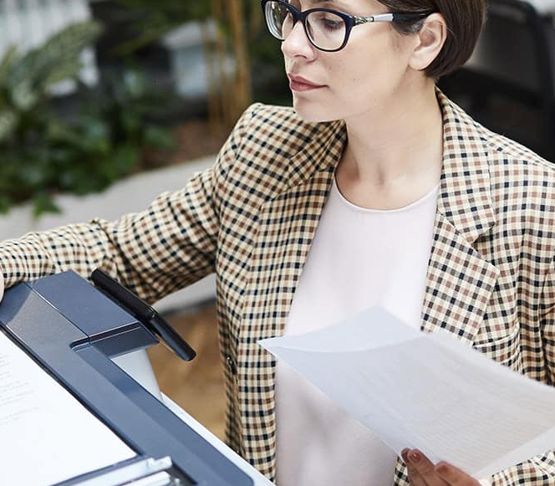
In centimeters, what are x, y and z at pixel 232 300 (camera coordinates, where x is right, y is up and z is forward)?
(-5, -7, 129)

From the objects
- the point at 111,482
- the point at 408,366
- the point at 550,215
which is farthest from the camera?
the point at 550,215

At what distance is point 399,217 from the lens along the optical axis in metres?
1.26

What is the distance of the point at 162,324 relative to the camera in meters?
1.08

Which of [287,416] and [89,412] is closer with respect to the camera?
[89,412]

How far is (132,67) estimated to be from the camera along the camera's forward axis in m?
4.09

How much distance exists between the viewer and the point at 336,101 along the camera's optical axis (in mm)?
1176

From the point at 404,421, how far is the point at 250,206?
421 millimetres

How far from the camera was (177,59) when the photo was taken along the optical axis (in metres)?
4.59

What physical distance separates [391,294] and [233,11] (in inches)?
105

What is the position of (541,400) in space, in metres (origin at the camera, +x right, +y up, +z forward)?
(0.20, -0.12, 0.88)

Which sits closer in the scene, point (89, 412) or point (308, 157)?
point (89, 412)

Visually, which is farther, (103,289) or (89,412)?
(103,289)

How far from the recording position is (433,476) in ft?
3.48

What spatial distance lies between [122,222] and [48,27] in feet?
10.1

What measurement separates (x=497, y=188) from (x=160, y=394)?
0.42 metres

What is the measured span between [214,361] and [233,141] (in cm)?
215

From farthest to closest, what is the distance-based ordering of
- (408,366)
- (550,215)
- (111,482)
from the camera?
(550,215)
(408,366)
(111,482)

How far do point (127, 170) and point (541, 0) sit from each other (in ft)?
4.71

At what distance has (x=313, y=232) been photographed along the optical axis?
1.29 m

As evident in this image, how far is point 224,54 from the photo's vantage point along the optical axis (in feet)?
12.9

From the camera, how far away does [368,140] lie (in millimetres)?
1246

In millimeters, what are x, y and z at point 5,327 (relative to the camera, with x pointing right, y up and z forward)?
(-246, -77, 1016)
